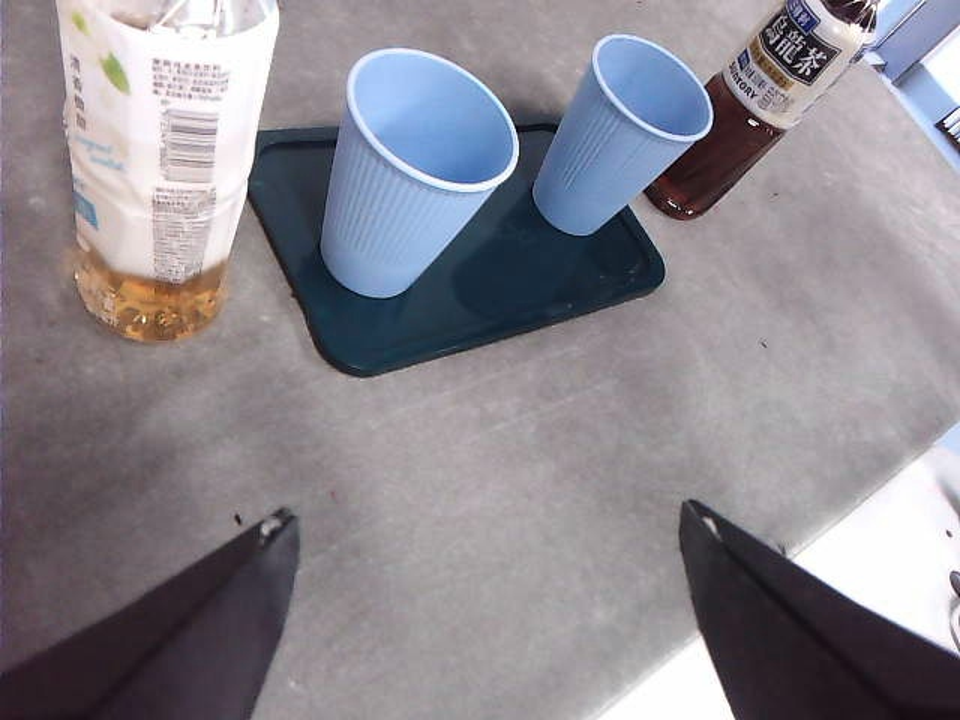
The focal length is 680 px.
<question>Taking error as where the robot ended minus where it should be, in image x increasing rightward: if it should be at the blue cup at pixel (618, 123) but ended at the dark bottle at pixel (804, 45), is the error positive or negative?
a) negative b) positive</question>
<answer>b</answer>
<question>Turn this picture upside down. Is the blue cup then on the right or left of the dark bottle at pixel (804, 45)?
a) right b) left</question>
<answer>a</answer>
